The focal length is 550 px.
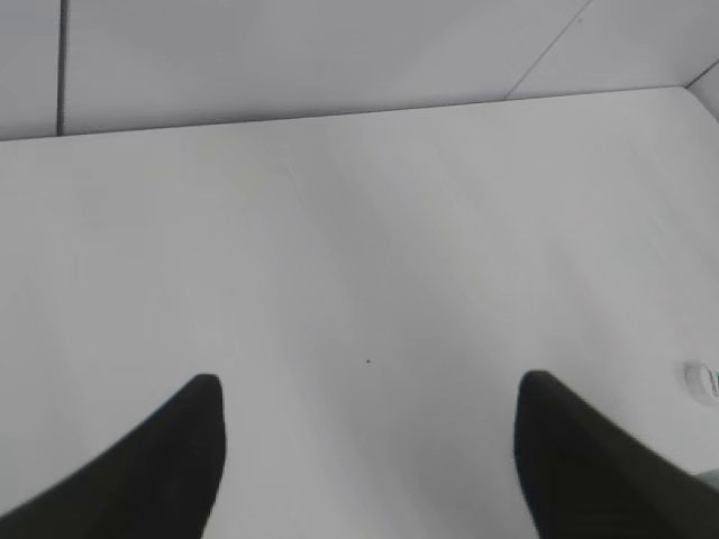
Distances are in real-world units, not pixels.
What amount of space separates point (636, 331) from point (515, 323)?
125 millimetres

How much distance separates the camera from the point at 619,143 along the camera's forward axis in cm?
60.7

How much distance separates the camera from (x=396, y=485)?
30.3cm

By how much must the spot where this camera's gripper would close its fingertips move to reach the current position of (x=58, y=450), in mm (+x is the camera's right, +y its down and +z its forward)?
(-136, 53, 128)

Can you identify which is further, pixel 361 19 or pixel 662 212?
pixel 662 212

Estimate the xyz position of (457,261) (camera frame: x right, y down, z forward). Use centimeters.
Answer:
(7.3, 0.7, 41.2)

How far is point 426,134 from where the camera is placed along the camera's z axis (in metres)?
0.475

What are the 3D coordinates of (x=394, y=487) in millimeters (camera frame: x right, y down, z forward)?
(19, 129, 302)

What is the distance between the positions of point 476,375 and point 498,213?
153mm

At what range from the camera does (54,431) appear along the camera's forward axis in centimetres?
25.1

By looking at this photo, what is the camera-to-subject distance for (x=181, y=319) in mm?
302

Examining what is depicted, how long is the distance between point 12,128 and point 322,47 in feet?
0.627

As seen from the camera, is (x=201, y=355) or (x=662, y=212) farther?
(x=662, y=212)

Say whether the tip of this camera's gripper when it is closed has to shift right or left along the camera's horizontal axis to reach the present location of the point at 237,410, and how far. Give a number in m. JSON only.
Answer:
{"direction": "left", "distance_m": 0.066}

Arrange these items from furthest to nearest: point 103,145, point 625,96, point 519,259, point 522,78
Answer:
point 625,96 > point 522,78 > point 519,259 > point 103,145

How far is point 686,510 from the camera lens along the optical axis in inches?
2.78

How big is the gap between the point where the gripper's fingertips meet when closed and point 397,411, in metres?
0.216

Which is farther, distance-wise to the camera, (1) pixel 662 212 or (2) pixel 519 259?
(1) pixel 662 212

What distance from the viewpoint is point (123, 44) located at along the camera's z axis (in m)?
0.298

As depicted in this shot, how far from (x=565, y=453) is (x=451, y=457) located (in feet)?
0.811

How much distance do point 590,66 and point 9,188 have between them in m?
0.530

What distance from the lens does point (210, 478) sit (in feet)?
0.358

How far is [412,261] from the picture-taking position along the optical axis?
0.394 meters

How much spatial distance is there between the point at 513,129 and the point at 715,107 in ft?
1.338

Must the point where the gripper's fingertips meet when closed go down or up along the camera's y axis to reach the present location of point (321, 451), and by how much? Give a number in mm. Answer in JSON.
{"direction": "down", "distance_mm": 72}

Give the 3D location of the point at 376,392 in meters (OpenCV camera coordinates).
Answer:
(0.010, 0.084, 0.327)

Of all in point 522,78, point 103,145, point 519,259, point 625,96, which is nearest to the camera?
point 103,145
